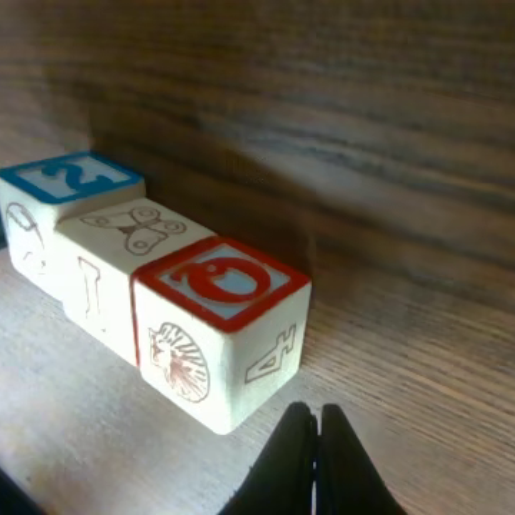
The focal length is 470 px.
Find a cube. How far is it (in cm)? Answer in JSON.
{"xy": [222, 299], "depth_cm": 9.9}
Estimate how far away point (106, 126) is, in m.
0.138
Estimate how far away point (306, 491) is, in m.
0.068
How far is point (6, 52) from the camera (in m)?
0.156
